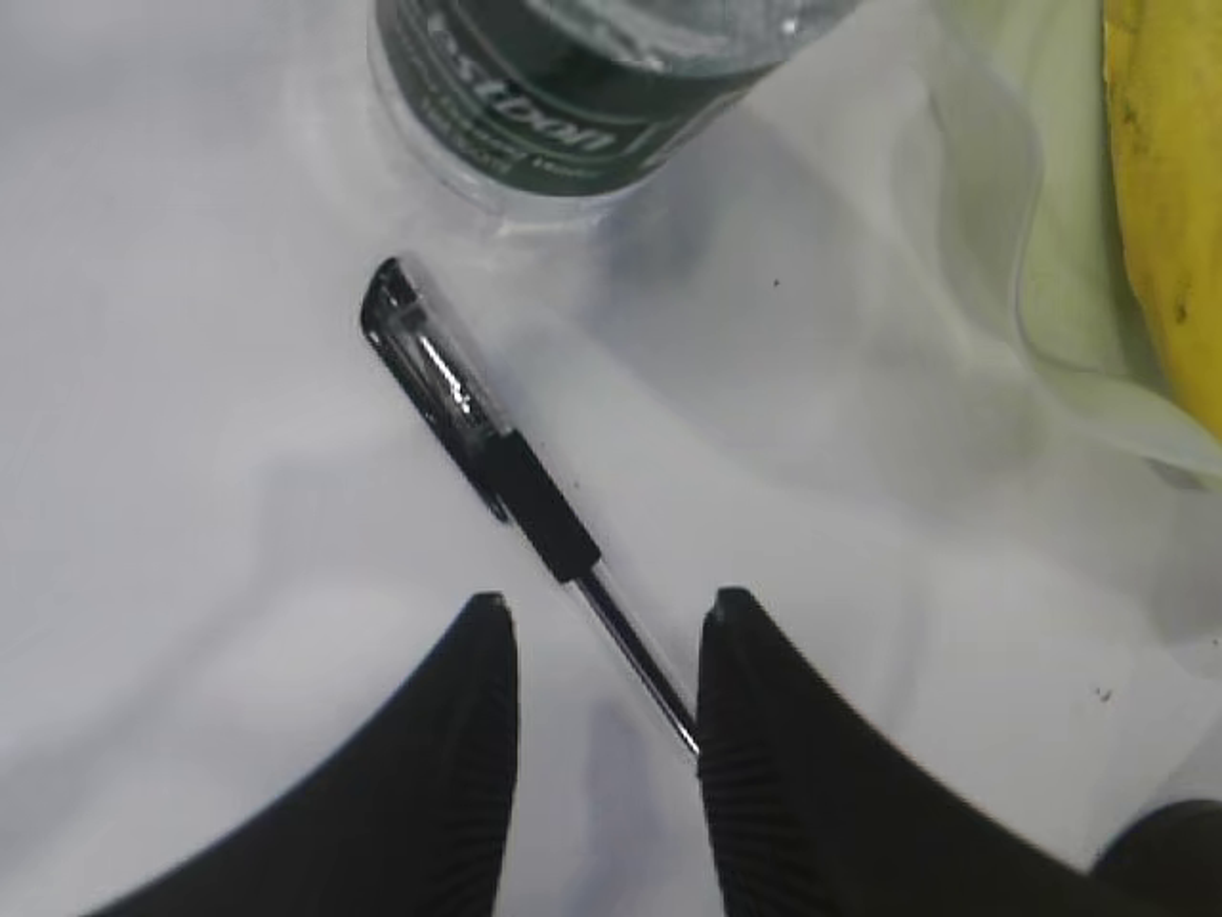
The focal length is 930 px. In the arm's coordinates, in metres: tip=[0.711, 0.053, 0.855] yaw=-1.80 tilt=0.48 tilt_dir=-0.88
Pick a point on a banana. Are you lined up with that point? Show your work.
Banana: at (1171, 211)
Going straight down, the gripper lands at: (496, 537)
Error right in the picture: about 0.143 m
Error up in the picture: about 0.066 m
Picture right, in the arm's axes = (cos(yaw), sin(yaw)) = (cos(-1.80), sin(-1.80)) = (-0.227, -0.974)
Picture up, in the arm's axes = (-sin(yaw), cos(yaw)) = (0.974, -0.227)
Move = error right * picture right + error up * picture up = 0.143 * (-0.227, -0.974) + 0.066 * (0.974, -0.227) = (0.032, -0.154) m
New position = tip + move = (0.711, 0.053) + (0.032, -0.154) = (0.743, -0.101) m
Distance to move = sqrt(0.032^2 + (-0.154)^2) = 0.157 m
Lined up (within 0.02 m)? 0.157 >= 0.02, so no
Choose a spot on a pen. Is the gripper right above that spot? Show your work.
Pen: at (501, 472)
Going straight down, the gripper lands at: (496, 537)
Error right in the picture: about 0.000 m
Error up in the picture: about 0.013 m
Picture right, in the arm's axes = (cos(yaw), sin(yaw)) = (cos(-1.80), sin(-1.80)) = (-0.227, -0.974)
Picture up, in the arm's axes = (-sin(yaw), cos(yaw)) = (0.974, -0.227)
Move = error right * picture right + error up * picture up = 0.000 * (-0.227, -0.974) + 0.013 * (0.974, -0.227) = (0.013, -0.003) m
New position = tip + move = (0.711, 0.053) + (0.013, -0.003) = (0.724, 0.050) m
Distance to move = sqrt(0.013^2 + (-0.003)^2) = 0.013 m
Lined up (within 0.02 m)? 0.013 < 0.02, so yes
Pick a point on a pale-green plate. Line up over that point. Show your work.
Pale-green plate: at (1039, 268)
Going straight down, the gripper lands at: (496, 537)
Error right in the picture: about 0.132 m
Error up in the picture: about 0.056 m
Picture right, in the arm's axes = (cos(yaw), sin(yaw)) = (cos(-1.80), sin(-1.80)) = (-0.227, -0.974)
Picture up, in the arm's axes = (-sin(yaw), cos(yaw)) = (0.974, -0.227)
Move = error right * picture right + error up * picture up = 0.132 * (-0.227, -0.974) + 0.056 * (0.974, -0.227) = (0.025, -0.141) m
New position = tip + move = (0.711, 0.053) + (0.025, -0.141) = (0.736, -0.088) m
Distance to move = sqrt(0.025^2 + (-0.141)^2) = 0.143 m
Lined up before the move (within 0.02 m)? 0.143 >= 0.02, so no
